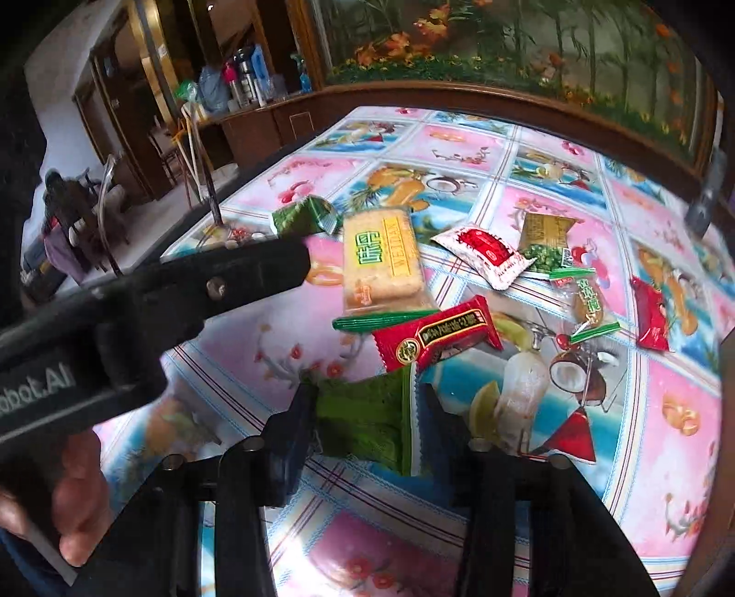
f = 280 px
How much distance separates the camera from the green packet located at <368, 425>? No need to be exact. About 11 cm from the camera.
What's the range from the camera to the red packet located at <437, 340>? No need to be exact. I'd say 14 cm.
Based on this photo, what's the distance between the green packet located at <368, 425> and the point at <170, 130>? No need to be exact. Around 238 cm.
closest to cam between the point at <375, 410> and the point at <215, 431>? That would be the point at <375, 410>.
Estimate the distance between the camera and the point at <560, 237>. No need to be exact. Around 15 cm.
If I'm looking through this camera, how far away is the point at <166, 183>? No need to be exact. It's 252 cm away.
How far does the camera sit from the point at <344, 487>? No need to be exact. Close to 11 cm.
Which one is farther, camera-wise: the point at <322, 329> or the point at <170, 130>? It would be the point at <170, 130>.
